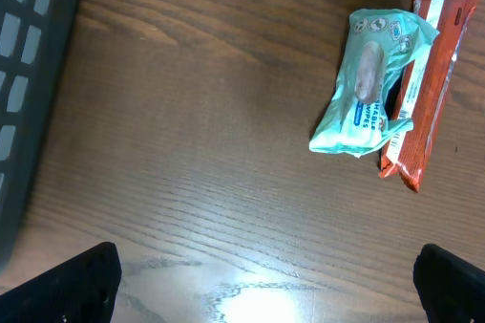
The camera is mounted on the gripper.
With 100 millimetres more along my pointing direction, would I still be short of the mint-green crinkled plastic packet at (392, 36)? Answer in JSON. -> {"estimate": true}
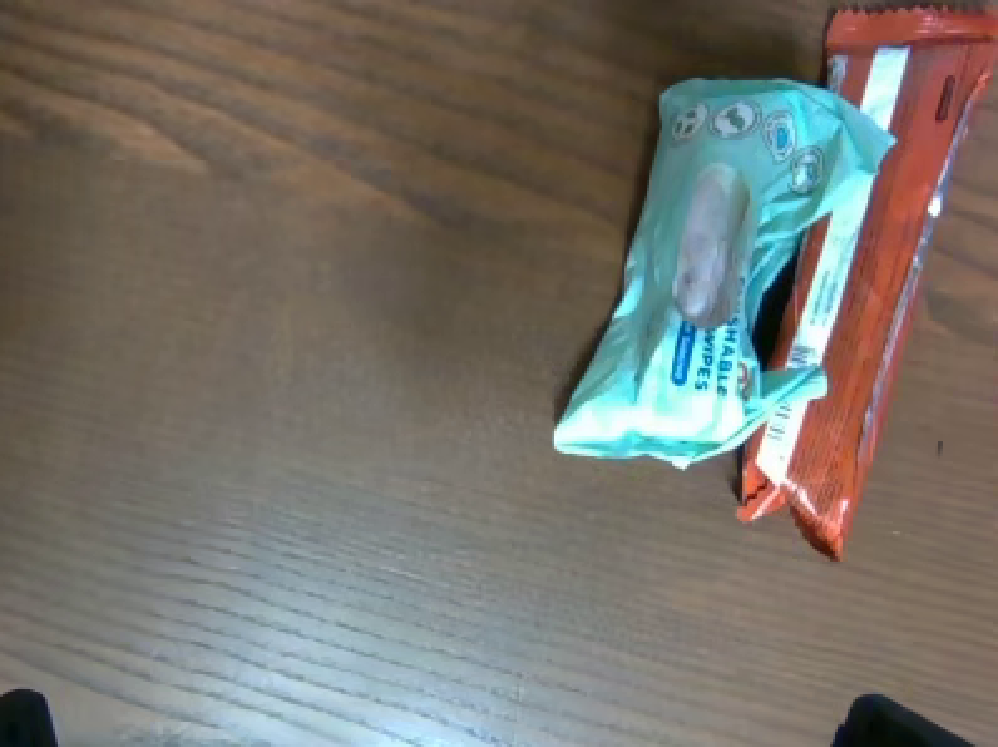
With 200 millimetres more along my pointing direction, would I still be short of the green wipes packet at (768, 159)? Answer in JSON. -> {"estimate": false}
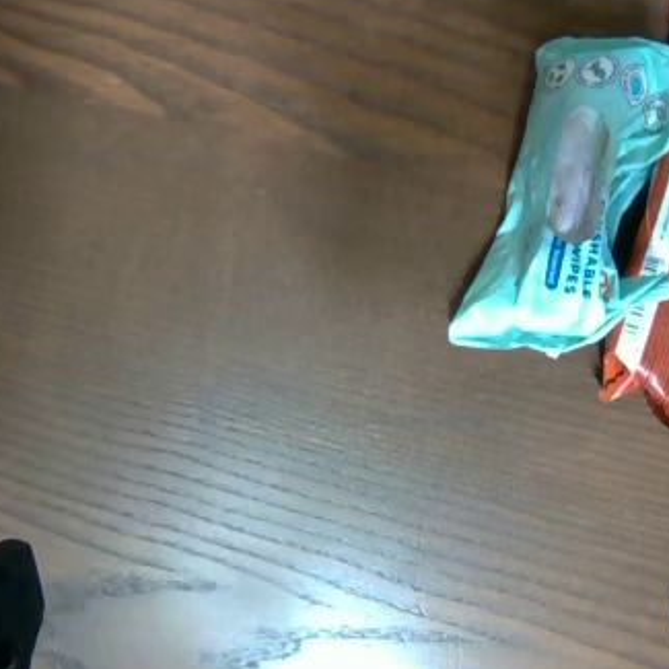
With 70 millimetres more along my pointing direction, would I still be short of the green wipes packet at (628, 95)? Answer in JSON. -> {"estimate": true}
